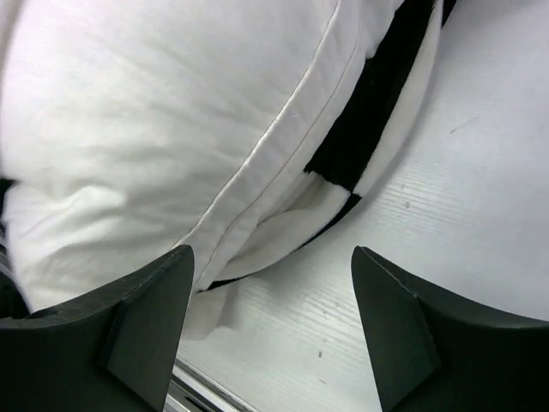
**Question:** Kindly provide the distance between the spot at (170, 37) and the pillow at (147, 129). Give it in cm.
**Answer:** 4.7

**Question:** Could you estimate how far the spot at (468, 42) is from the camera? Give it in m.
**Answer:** 0.251

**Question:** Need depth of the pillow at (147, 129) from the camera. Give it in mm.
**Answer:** 175

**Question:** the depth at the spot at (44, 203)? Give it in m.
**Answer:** 0.196

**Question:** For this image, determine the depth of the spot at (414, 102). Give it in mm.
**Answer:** 246

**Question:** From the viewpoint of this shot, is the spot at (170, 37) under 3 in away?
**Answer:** No

